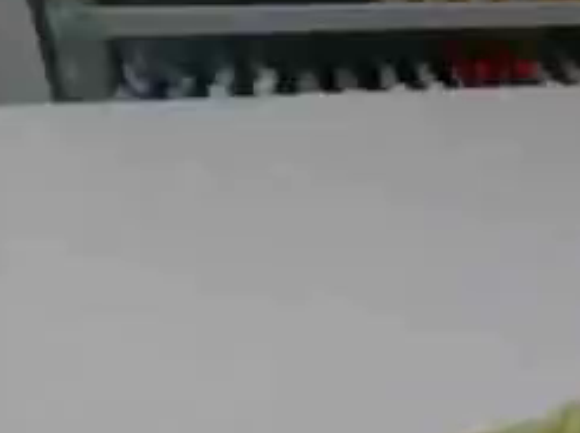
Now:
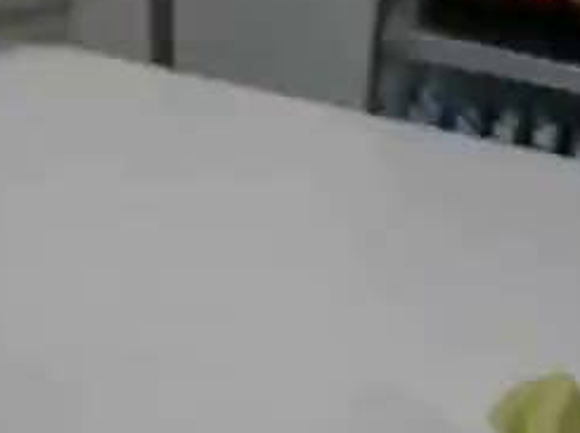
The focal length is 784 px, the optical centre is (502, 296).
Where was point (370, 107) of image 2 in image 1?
[62, 101]
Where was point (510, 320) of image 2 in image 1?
[168, 274]
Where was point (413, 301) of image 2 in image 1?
[58, 285]
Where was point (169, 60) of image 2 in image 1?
out of view
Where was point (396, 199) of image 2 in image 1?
[41, 189]
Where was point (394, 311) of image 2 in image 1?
[35, 301]
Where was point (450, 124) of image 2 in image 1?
[164, 96]
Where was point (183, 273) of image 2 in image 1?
out of view
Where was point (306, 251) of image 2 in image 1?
out of view
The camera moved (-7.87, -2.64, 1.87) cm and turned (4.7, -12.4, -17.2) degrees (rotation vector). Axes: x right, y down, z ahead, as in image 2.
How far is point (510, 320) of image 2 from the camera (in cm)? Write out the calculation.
Match in image 1: (168, 274)
Lens distortion: small
With the camera's turn undone = (168, 274) rotated by (-4.7, 12.4, 17.2) degrees = (363, 270)
Parallax in x = 363 − 510 = -147 px
Pixels from centre = 363 − 502 = -139 px
Depth = (focal length × move right − pixels from centre × move ahead) ÷ parallax = (784 × (-7.87) − (-139) × 1.87) ÷ (-147) = (-6170.08 − (-259.93)) ÷ (-147) = -5910.15 ÷ (-147) = 40.2 cm
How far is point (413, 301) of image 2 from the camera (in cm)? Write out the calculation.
Match in image 1: (58, 285)
Lens distortion: small
With the camera's turn undone = (58, 285) rotated by (-4.7, 12.4, 17.2) degrees = (271, 252)
Parallax in x = 271 − 413 = -142 px
Pixels from centre = 271 − 502 = -231 px
Depth = (focal length × move right − pixels from centre × move ahead) ÷ parallax = (784 × (-7.87) − (-231) × 1.87) ÷ (-142) = (-6170.08 − (-431.97)) ÷ (-142) = -5738.11 ÷ (-142) = 40.4 cm
